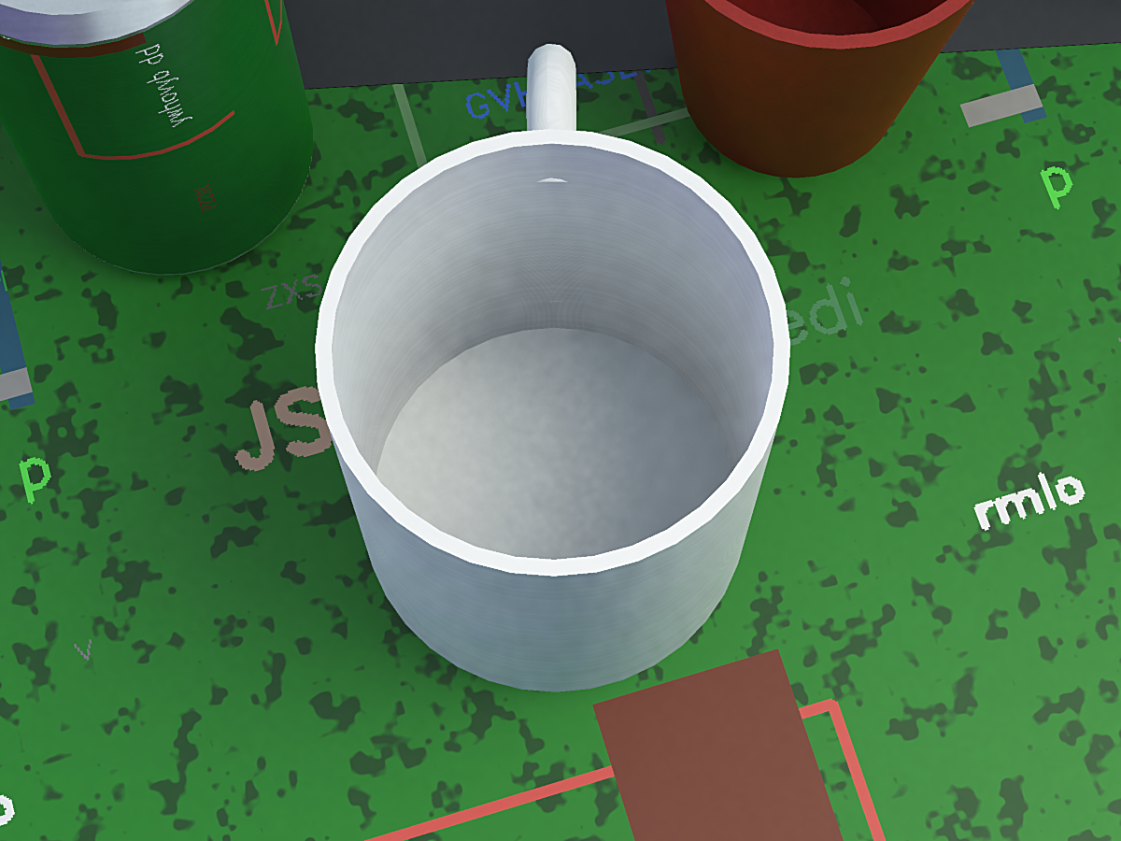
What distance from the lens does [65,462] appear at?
20.44 inches

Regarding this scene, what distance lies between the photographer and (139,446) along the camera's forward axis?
520 millimetres

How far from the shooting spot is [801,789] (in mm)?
496

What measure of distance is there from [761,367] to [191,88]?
12.5 centimetres

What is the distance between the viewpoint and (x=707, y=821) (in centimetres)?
49.4

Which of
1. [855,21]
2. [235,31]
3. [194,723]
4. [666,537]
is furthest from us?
[855,21]

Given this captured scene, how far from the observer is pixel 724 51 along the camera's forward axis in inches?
18.74

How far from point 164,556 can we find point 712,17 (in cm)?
17.2

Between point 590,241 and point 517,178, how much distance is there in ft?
0.11

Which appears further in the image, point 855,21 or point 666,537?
point 855,21

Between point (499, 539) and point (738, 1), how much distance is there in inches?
5.74

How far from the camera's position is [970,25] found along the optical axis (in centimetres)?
55.3

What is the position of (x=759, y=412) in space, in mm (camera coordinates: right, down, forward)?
(39, -2, 448)

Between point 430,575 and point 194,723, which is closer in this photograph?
point 430,575

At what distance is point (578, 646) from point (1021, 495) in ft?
0.39

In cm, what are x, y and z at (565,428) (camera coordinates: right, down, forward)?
(0.1, 0.2, 51.7)

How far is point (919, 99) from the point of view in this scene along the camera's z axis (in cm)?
54.7

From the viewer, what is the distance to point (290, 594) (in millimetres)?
509

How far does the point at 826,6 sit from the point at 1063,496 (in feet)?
0.43

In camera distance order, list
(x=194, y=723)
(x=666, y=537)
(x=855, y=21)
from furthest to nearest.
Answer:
(x=855, y=21) > (x=194, y=723) > (x=666, y=537)

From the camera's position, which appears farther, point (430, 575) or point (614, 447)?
point (614, 447)

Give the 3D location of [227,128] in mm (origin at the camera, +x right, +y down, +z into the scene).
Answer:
(-69, -61, 474)

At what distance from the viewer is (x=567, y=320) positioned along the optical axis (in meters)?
0.52
